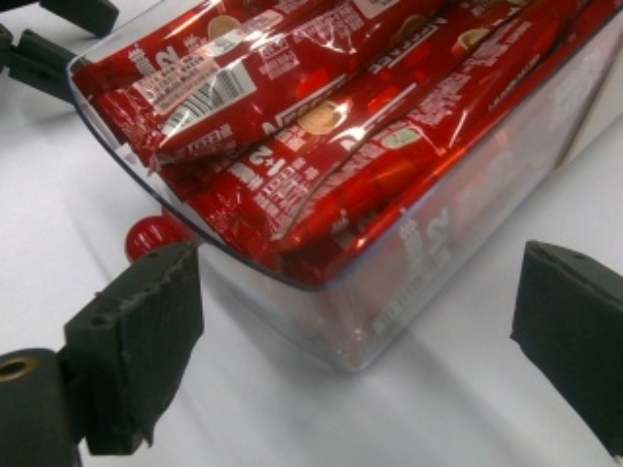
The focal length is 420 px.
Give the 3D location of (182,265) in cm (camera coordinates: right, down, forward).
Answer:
(-2.6, 0.6, 8.5)

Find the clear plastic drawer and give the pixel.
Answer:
(365,292)

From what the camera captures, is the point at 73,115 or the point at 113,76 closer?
the point at 113,76

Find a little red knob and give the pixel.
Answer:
(148, 234)

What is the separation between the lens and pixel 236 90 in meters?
0.128

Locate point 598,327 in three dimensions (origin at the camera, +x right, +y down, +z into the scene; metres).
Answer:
(0.048, 0.016, 0.070)

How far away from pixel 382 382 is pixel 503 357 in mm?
38

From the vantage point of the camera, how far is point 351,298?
9.3 cm

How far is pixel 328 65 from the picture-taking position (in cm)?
13.7

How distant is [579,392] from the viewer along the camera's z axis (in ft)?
0.240

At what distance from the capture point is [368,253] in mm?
86

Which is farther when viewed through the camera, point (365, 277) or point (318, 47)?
point (318, 47)

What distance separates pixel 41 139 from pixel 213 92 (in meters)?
0.136

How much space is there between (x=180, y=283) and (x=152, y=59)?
0.089m

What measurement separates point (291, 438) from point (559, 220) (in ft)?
0.411

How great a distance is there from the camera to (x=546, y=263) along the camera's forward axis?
0.268ft

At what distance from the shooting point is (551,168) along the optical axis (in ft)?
0.473

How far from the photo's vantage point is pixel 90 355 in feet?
0.209

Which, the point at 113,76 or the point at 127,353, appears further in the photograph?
the point at 113,76
